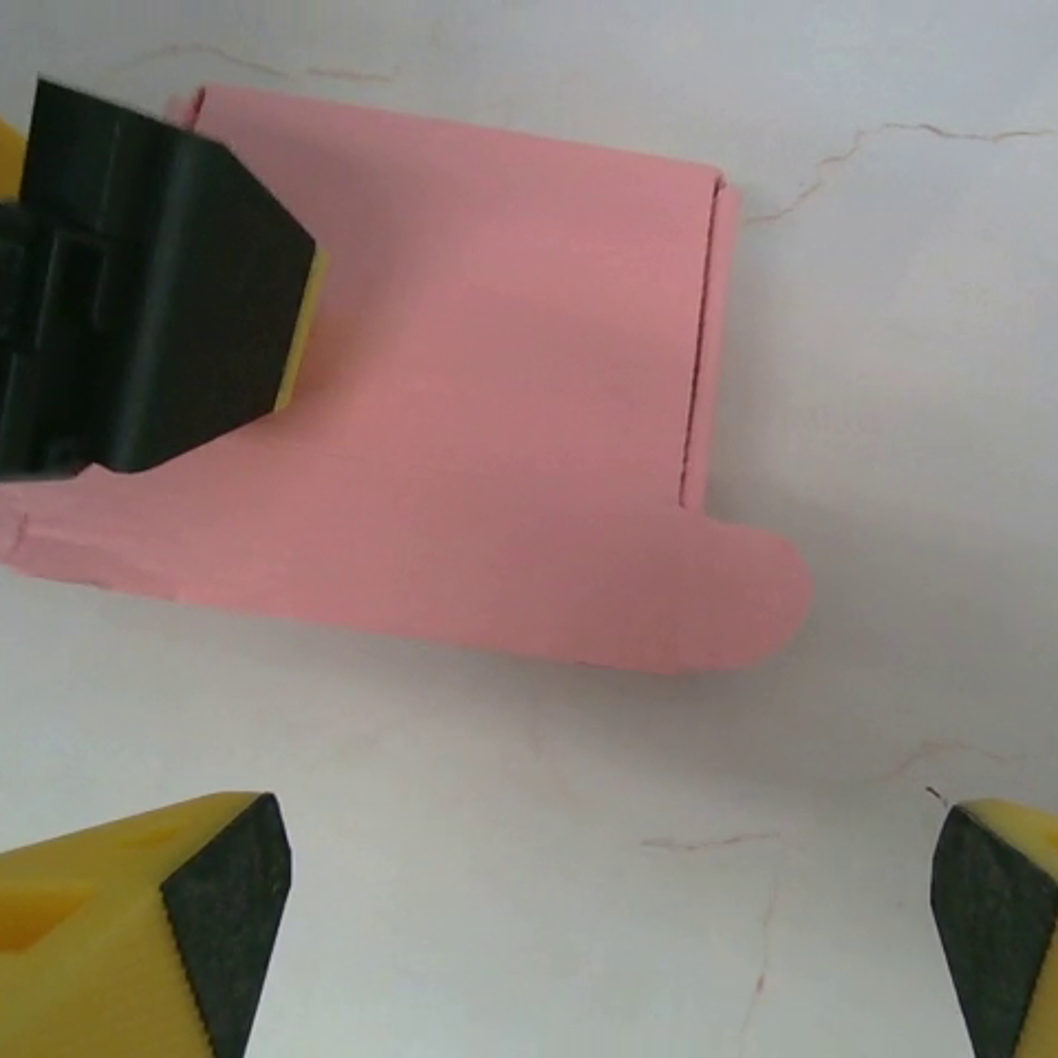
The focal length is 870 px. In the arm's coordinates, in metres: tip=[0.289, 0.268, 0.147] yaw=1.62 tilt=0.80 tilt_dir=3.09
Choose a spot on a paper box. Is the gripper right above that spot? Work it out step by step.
Paper box: at (472, 422)
Going straight down, the gripper lands at: (555, 830)
Gap right in the picture: about -0.024 m
Gap up in the picture: about 0.095 m
Picture right, in the arm's axes = (cos(yaw), sin(yaw)) = (cos(1.62), sin(1.62)) = (-0.049, 0.999)
Picture up, in the arm's axes = (-sin(yaw), cos(yaw)) = (-0.999, -0.049)
Move = gap right * picture right + gap up * picture up = -0.024 * (-0.049, 0.999) + 0.095 * (-0.999, -0.049) = (-0.094, -0.029) m
Goal = tip + move = (0.289, 0.268) + (-0.094, -0.029) = (0.195, 0.239) m
Distance to move = sqrt((-0.094)^2 + (-0.029)^2) = 0.098 m
Lined up (within 0.02 m)? 0.098 >= 0.02, so no
